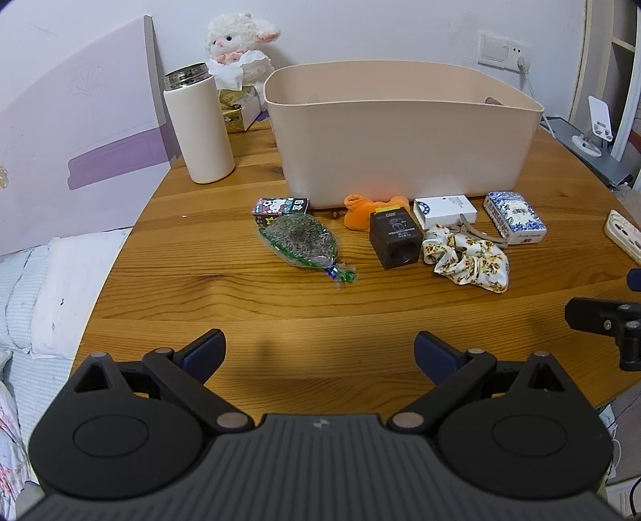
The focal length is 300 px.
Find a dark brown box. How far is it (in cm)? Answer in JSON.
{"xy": [395, 234], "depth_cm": 22.5}
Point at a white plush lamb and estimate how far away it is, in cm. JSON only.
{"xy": [236, 64], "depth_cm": 45.6}
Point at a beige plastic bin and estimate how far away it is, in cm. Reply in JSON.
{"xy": [377, 129], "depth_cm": 22.3}
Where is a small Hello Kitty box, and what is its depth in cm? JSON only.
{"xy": [510, 212], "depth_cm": 24.9}
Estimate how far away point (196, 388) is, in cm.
7.2
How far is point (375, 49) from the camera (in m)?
0.55
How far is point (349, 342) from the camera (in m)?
0.20
